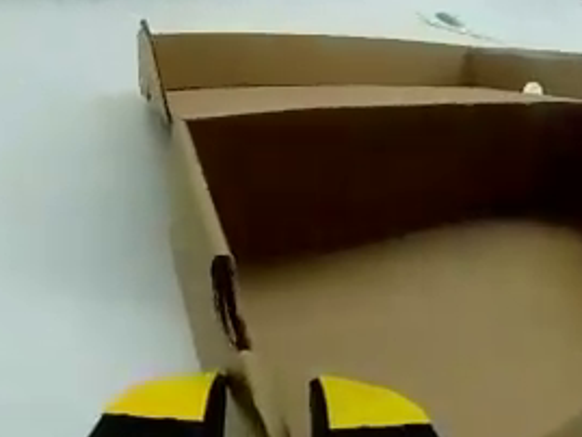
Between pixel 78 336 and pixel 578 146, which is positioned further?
pixel 578 146

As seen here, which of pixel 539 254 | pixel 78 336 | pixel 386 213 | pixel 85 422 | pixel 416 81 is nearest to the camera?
pixel 85 422

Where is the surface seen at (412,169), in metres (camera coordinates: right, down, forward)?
(0.058, -0.022, 0.213)

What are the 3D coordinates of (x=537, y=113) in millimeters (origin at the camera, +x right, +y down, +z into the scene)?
(140, -55, 226)

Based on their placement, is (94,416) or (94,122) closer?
(94,416)

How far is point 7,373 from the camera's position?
165mm

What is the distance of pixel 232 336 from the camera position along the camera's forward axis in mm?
115

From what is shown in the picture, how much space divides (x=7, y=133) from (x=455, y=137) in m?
0.274

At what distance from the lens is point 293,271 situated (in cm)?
21.1

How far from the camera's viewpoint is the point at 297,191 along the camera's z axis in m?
0.194

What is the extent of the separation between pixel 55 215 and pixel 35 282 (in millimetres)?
44

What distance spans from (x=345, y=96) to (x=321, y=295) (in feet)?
0.497

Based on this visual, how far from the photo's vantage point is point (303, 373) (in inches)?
6.95

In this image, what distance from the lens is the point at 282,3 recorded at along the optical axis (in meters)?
0.468

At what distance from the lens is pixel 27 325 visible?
0.597 feet

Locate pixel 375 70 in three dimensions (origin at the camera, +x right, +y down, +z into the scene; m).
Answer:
(0.064, -0.110, 0.325)

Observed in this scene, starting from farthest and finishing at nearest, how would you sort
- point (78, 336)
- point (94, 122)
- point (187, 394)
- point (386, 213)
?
1. point (94, 122)
2. point (386, 213)
3. point (78, 336)
4. point (187, 394)

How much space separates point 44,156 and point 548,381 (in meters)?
0.309

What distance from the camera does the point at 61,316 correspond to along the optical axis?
0.622ft

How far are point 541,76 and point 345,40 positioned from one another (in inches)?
6.02

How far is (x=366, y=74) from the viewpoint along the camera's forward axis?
32.5cm

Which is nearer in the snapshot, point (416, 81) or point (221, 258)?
point (221, 258)

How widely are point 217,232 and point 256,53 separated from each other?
19.8cm
